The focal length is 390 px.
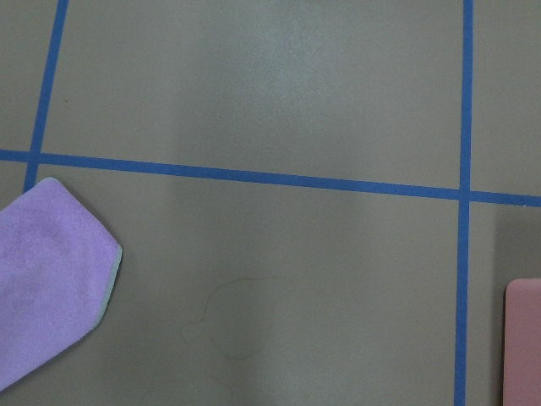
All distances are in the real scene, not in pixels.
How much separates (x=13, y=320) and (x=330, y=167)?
0.299 meters

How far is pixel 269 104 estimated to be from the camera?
373mm

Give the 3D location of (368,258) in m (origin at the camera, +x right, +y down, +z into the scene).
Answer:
(0.088, 0.052, 0.356)

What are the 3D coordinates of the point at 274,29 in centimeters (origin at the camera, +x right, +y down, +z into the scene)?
(0.3, -16.9, 38.3)

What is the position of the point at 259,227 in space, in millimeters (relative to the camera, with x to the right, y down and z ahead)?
(-11, 23, 358)

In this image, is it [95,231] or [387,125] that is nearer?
[95,231]

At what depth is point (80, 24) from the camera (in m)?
0.379

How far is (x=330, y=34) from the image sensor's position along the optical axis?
38.3 cm

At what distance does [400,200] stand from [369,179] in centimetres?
3.4

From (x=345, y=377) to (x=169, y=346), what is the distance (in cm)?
15.6

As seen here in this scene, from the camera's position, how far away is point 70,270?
0.331 m

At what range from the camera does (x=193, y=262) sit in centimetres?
35.2

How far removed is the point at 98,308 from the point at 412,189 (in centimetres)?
30.0

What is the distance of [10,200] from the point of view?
1.167 feet

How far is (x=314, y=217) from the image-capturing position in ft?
1.181

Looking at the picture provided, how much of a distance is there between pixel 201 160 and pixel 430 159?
21.5cm

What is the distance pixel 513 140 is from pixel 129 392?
419 mm

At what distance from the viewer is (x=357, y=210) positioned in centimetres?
36.2

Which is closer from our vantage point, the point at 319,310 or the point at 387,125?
the point at 319,310

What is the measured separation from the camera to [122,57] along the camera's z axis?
1.233 ft
